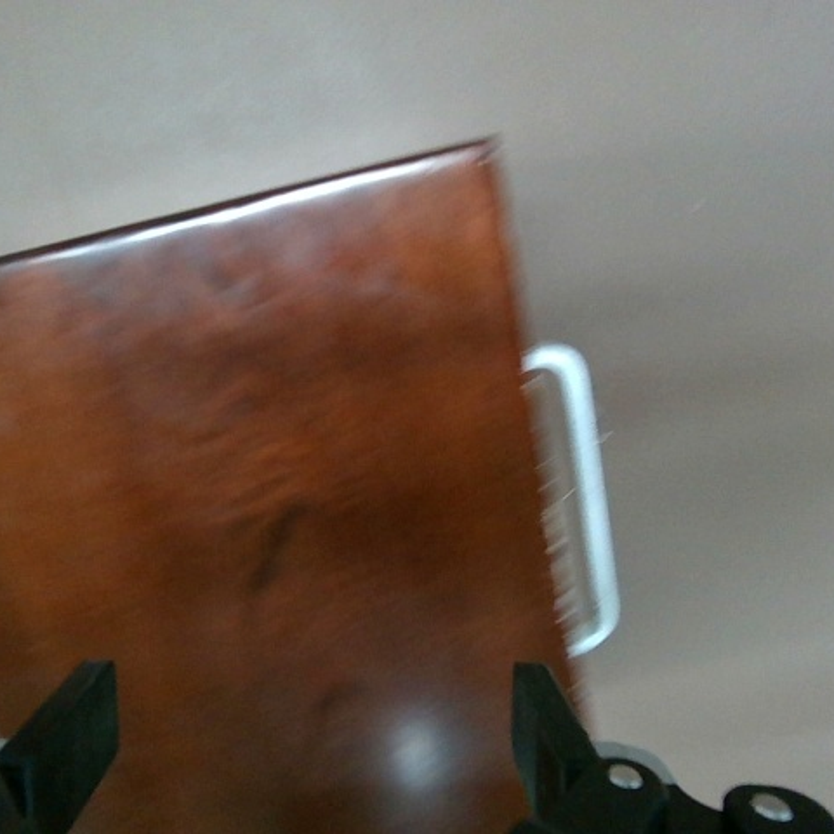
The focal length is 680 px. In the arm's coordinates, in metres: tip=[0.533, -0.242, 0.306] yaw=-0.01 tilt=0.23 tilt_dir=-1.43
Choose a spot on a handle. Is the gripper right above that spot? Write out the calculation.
Handle: at (570, 421)
Where the gripper would land: (321, 503)
Gap right in the picture ≈ 0.172 m
Gap up in the picture ≈ -0.038 m (as if seen from straight overhead; perspective puts the point's pixel above the landing spot)
Picture right, in the arm's axes = (cos(yaw), sin(yaw)) = (cos(-0.01), sin(-0.01)) = (1.000, -0.010)
Picture up, in the arm's axes = (-sin(yaw), cos(yaw)) = (0.010, 1.000)
Move = gap right × picture right + gap up × picture up = 0.172 × (1.000, -0.010) + (-0.038) × (0.010, 1.000) = (0.172, -0.040) m
Target = tip + move = (0.533, -0.242) + (0.172, -0.040) = (0.705, -0.282) m
Length of the move = √(0.172² + (-0.040)²) = 0.177 m
Lined up (within 0.02 m)? 0.177 ≥ 0.02, so no
